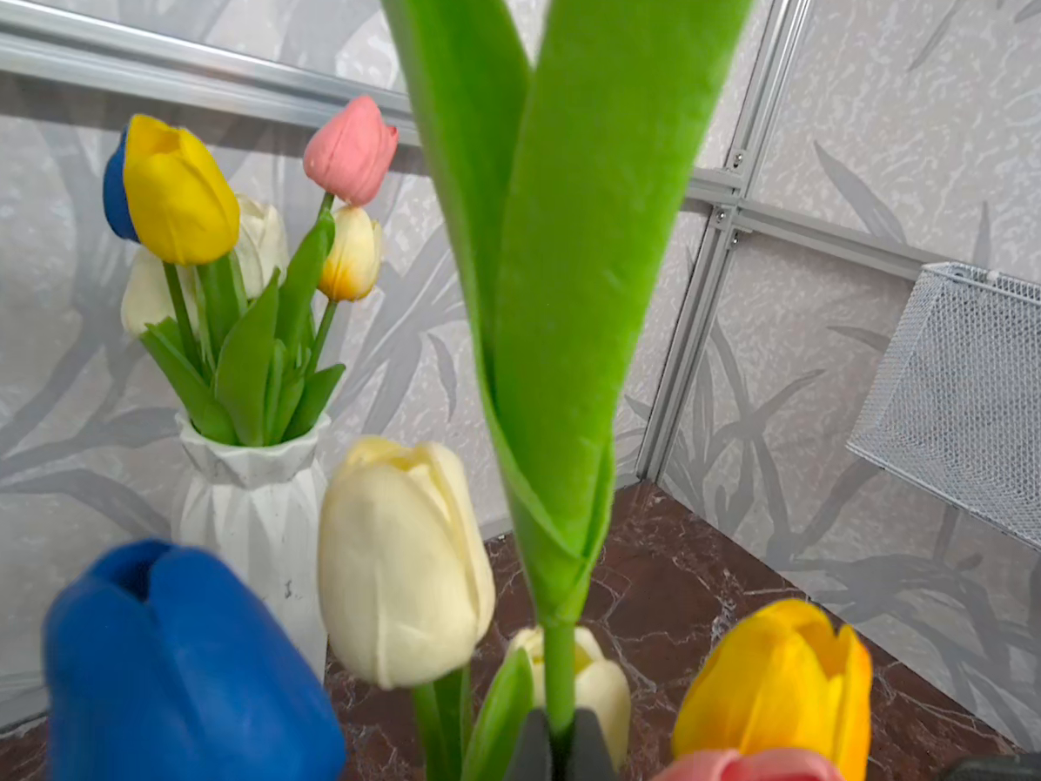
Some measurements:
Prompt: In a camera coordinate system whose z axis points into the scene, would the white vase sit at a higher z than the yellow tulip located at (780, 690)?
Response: yes

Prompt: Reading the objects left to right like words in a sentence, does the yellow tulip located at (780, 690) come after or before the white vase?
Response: after

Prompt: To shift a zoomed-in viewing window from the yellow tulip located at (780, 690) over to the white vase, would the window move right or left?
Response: left

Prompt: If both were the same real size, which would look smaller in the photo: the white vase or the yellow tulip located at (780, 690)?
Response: the white vase

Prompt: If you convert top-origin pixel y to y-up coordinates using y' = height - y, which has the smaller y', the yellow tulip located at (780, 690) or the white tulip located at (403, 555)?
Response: the yellow tulip

